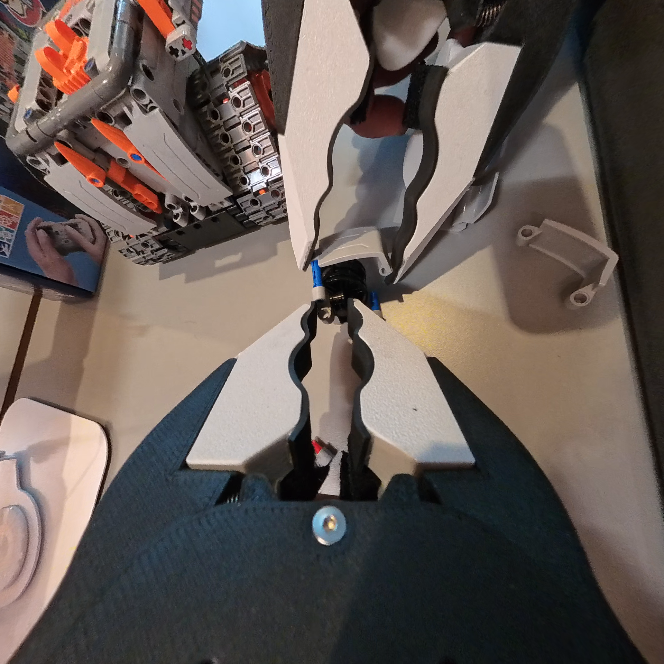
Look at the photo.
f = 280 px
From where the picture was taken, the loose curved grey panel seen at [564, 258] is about 14.2 centimetres away.
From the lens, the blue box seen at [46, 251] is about 24.4 centimetres away.
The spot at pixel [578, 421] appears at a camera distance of 13.0 centimetres.
